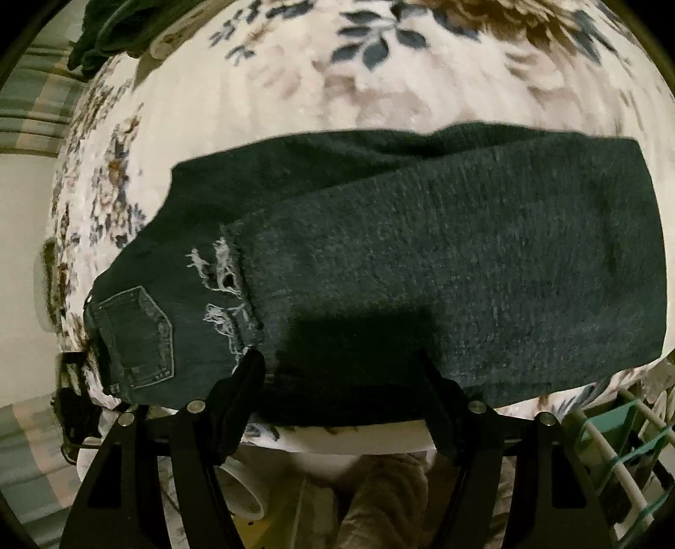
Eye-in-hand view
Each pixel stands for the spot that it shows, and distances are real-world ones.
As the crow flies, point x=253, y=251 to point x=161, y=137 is 18 cm.
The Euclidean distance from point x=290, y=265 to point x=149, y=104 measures 30 cm.
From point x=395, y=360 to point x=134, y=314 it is 25 cm.
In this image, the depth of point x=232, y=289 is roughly 17 cm.
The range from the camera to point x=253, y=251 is 16 cm.
